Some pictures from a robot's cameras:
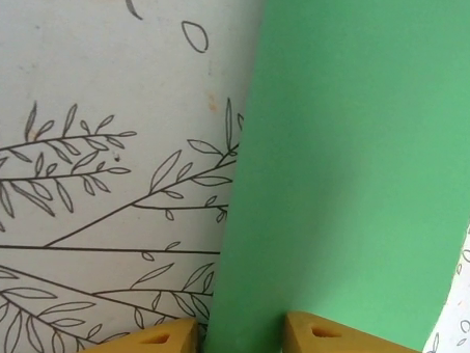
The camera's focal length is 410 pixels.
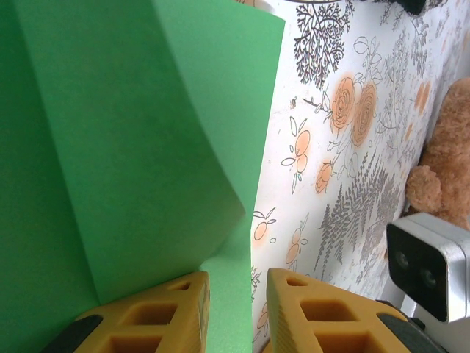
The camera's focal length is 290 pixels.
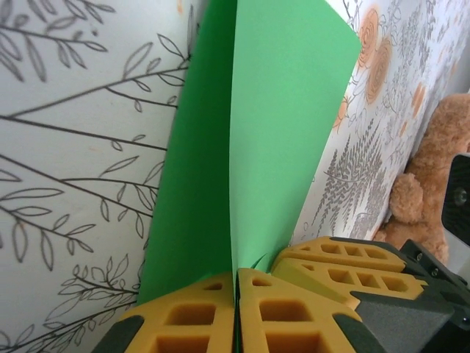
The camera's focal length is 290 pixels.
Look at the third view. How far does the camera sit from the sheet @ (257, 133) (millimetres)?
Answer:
Maybe 97 mm.
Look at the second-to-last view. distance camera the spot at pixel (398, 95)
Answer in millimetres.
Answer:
That's 235 mm.
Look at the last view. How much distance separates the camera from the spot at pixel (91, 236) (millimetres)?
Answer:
Roughly 63 mm.
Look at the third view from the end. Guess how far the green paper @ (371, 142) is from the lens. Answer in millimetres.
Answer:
That's 90 mm.
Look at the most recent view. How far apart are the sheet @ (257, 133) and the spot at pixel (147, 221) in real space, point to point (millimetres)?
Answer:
Close to 46 mm.
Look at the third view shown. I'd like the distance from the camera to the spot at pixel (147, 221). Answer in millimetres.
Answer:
The camera is 74 mm from the spot at pixel (147, 221).
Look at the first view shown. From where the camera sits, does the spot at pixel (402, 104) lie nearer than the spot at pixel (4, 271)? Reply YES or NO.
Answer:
NO
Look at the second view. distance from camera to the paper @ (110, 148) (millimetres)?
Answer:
It's roughly 58 mm from the lens.
